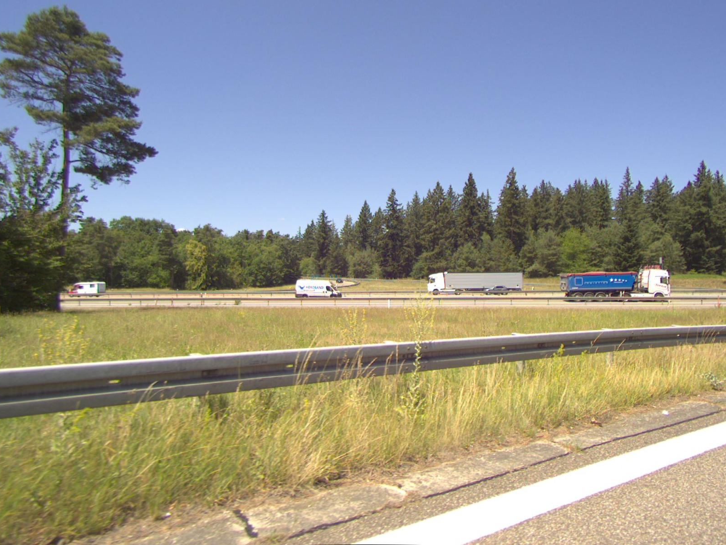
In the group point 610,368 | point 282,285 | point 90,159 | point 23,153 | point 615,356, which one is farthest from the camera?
point 282,285

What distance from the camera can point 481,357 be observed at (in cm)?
504

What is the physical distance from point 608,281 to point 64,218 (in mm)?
54468

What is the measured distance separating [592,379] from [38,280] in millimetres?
24043

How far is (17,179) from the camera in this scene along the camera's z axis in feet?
83.4

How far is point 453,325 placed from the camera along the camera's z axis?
49.6ft

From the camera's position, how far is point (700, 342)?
803 centimetres

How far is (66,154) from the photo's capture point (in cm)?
2771

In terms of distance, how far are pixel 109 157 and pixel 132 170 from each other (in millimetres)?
1468

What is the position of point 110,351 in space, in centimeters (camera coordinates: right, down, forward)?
(-417, 126, 742)

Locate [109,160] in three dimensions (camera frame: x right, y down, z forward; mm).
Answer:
(-16076, -6803, 28552)

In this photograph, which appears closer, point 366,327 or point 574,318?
point 366,327

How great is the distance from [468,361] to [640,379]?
7.83 feet

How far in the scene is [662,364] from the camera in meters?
6.35

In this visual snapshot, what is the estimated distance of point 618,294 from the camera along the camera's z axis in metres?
48.7

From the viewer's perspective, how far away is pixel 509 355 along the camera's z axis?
523cm

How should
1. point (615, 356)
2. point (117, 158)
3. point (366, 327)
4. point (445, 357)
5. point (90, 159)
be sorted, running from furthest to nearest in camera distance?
point (117, 158) > point (90, 159) > point (366, 327) > point (615, 356) > point (445, 357)

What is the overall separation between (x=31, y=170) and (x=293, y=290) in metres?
38.9

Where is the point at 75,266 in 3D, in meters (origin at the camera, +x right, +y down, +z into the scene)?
(-17.71, -0.33, 27.76)

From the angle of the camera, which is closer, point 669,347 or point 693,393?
point 693,393

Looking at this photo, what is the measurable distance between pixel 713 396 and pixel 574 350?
168 centimetres

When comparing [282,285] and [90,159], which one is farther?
[282,285]

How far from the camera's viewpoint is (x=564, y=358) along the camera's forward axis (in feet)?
20.1
